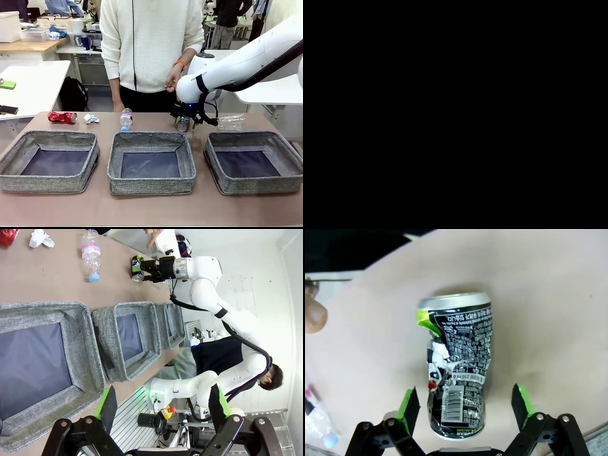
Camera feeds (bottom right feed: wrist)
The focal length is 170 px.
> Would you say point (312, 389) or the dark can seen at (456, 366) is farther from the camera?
Point (312, 389) is the more distant one.
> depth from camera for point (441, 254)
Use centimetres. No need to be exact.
Around 13 cm.
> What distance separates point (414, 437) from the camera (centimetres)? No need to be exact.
20 cm, roughly.
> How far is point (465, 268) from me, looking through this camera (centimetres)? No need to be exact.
Somewhere near 13 cm.
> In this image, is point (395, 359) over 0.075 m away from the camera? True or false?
true
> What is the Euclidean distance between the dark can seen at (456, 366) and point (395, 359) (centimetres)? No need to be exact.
approx 8 cm
